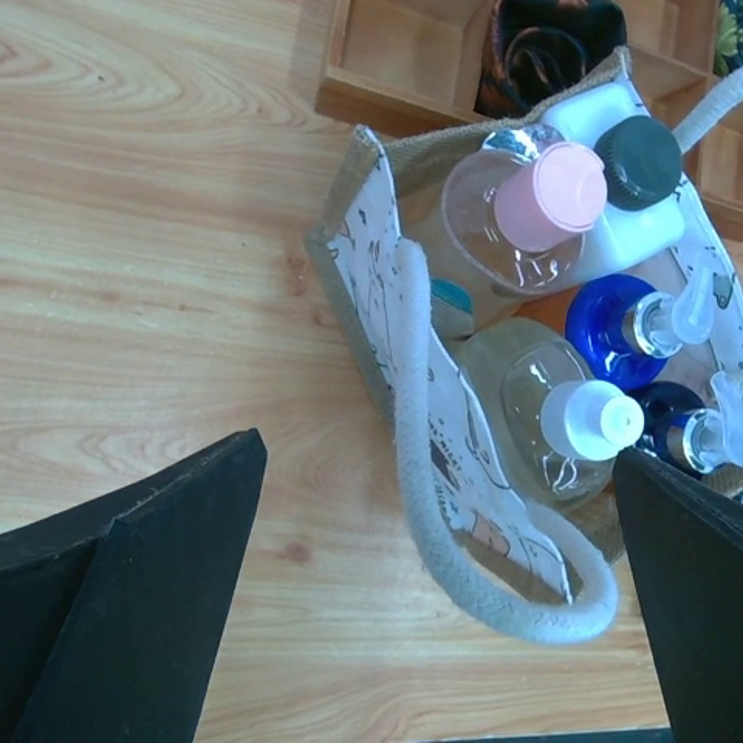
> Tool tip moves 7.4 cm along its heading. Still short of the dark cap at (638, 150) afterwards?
Yes
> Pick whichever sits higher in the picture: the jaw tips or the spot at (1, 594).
The jaw tips
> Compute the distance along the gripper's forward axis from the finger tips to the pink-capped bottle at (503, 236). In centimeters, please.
10.1
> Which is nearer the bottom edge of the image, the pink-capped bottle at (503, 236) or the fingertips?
The fingertips
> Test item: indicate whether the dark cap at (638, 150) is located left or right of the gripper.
right
